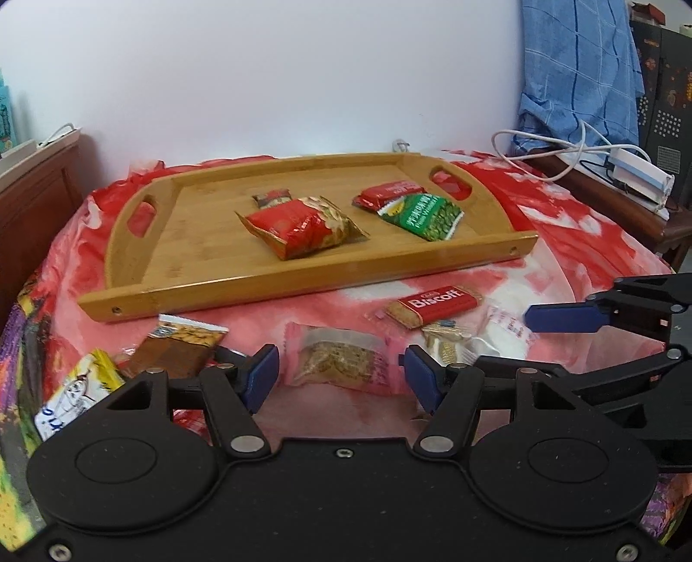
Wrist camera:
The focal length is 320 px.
Prompt: how far is it the spot at (380,147) to the spot at (88,279)
(Unit: centimetres) Format: JSON
Response: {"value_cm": 56.7}

Prompt: how far is it the spot at (89,114) to the spot at (265,182)
(Unit: centimetres) Format: JSON
Response: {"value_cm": 43.4}

Prompt: how far is it the spot at (594,348) to the spot at (600,120)
(Unit: centimetres) Format: JSON
Response: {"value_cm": 75.3}

Prompt: I want to know how far the spot at (88,279) is from the camera. (Unit: centimetres) Format: JSON
Response: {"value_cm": 22.7}

Prompt: How far does the camera sit from the spot at (265,182), in centimetres? Format: JSON
Response: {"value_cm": 37.6}

Prompt: the spot at (594,348) or the spot at (600,120) nearer to camera
Format: JSON
Response: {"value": "spot at (594,348)"}

Prompt: Of the two, the spot at (164,91) and the spot at (380,147), which one is farther back? Format: JSON
Response: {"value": "spot at (380,147)"}

